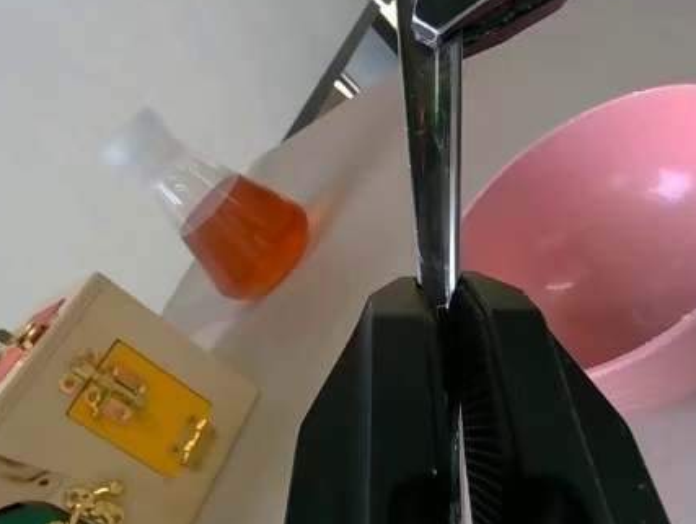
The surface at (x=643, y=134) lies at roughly 238 millimetres from the camera.
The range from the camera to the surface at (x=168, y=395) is 348 millimetres.
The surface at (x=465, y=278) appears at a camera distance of 91 millimetres.
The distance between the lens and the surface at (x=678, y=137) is 228 millimetres.
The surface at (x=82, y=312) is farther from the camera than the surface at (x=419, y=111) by 240 millimetres.
